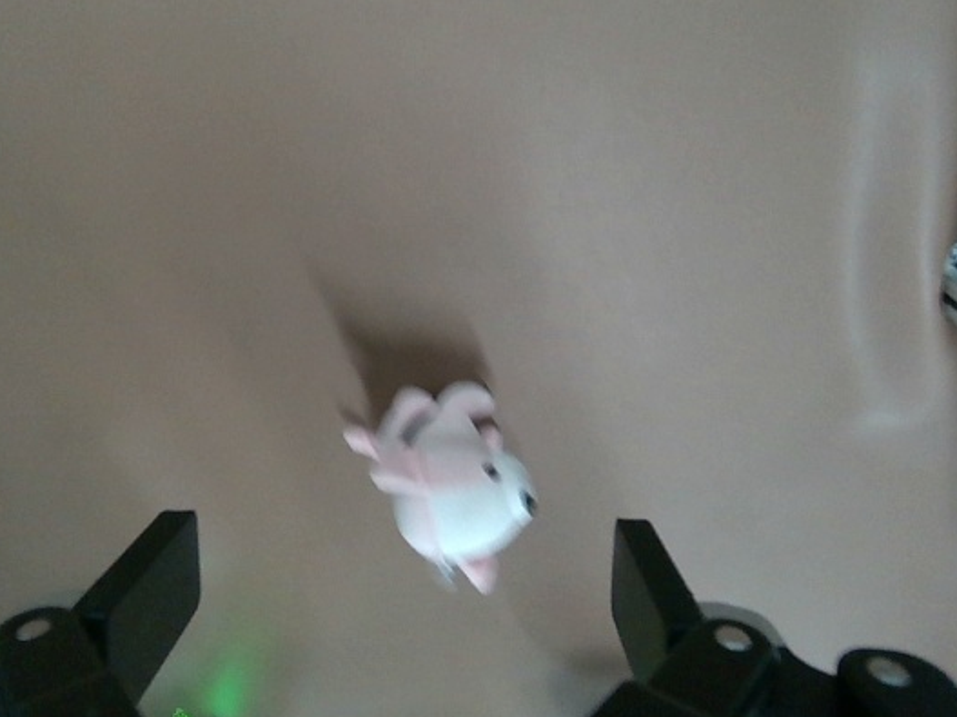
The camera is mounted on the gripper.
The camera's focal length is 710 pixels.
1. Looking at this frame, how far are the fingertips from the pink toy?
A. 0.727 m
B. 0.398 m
B
